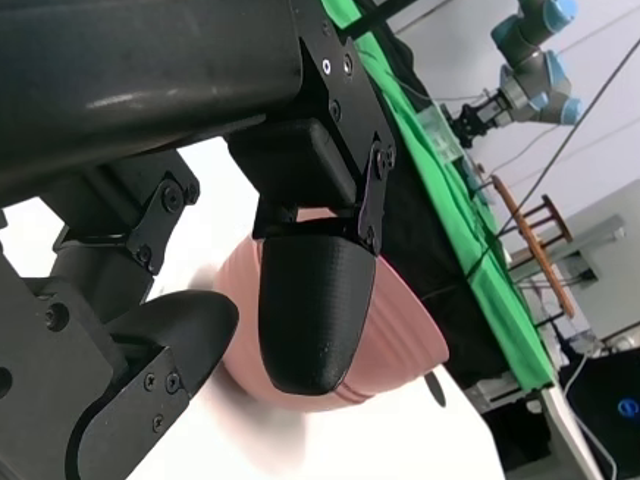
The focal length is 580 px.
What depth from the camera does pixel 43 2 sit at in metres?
0.061

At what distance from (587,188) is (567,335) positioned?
2.931 feet

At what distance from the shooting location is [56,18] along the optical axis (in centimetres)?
6.2

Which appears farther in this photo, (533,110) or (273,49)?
(533,110)

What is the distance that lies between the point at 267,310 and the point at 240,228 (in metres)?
0.320

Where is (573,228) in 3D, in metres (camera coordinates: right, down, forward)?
(0.791, -0.036, 1.823)

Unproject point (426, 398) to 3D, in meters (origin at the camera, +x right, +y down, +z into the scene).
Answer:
(0.123, 0.184, 0.671)

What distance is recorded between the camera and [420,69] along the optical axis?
2.041 meters

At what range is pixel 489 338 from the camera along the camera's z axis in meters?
1.170

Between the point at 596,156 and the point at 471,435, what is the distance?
186.7cm

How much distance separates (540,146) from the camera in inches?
85.44

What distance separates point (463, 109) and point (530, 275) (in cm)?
52.5

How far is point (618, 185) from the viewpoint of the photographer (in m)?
2.362

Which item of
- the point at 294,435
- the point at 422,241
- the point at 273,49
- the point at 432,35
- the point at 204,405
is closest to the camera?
the point at 273,49

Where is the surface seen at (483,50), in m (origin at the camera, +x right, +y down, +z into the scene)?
(0.563, -0.652, 2.012)

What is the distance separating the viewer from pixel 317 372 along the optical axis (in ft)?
0.433

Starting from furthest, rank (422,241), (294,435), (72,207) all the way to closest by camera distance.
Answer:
(422,241) > (294,435) > (72,207)

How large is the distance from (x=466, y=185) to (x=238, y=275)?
1212 millimetres

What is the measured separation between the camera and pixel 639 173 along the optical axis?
2.340m

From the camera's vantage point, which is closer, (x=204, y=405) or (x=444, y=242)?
(x=204, y=405)

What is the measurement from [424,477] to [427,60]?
5.699ft

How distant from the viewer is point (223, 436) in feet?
0.984

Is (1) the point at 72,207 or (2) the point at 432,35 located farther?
(2) the point at 432,35
